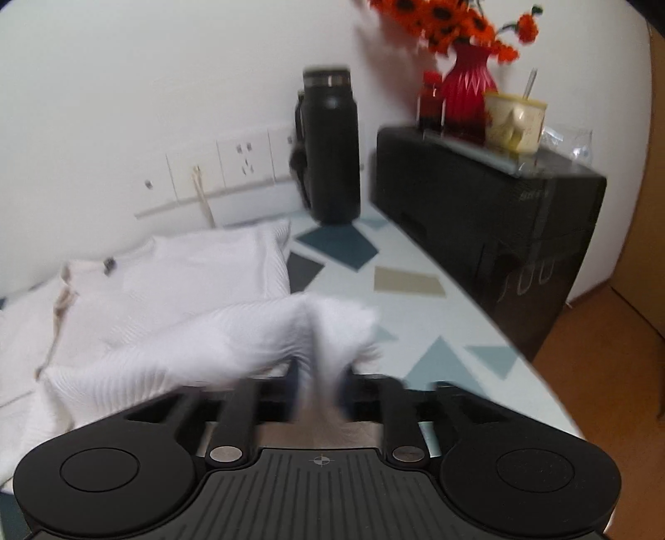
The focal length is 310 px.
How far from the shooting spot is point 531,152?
332 mm

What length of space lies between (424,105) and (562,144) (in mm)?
286

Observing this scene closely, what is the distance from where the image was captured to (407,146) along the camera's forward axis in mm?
427

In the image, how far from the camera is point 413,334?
313mm

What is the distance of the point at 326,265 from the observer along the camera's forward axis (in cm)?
42.0

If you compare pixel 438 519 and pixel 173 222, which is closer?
pixel 438 519

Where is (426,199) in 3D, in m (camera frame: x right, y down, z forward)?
(0.160, -0.130, 0.420)

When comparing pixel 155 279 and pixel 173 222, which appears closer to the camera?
pixel 155 279

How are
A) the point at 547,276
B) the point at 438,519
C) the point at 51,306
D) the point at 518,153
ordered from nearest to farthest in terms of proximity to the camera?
the point at 438,519
the point at 518,153
the point at 51,306
the point at 547,276

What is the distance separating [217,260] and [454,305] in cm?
32.2

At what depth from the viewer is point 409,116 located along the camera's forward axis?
52.0cm

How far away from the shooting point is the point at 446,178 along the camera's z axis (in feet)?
1.205

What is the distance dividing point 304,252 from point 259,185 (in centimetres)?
17.1

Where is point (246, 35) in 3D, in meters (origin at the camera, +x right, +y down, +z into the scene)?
(-0.112, -0.406, 0.369)

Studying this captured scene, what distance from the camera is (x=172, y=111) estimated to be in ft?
1.339

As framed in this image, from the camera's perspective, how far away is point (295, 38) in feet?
1.284

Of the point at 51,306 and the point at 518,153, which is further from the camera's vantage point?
the point at 51,306

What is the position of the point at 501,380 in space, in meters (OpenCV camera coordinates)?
(0.176, 0.087, 0.252)

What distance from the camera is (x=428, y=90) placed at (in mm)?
397

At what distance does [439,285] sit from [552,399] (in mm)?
196

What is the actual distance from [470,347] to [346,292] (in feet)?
0.519

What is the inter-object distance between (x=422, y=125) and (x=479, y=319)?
0.319m

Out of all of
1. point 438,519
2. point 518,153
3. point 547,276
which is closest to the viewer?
point 438,519
